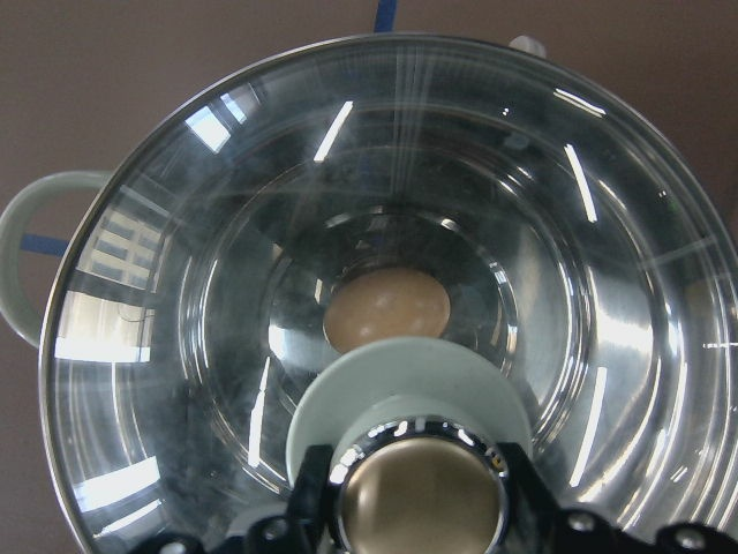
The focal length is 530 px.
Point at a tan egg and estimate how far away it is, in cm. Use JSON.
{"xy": [388, 302], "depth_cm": 23.9}
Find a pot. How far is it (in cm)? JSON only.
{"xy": [459, 170], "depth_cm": 23.5}
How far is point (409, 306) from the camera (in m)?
0.243
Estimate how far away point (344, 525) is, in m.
0.122
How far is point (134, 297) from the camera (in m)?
0.193
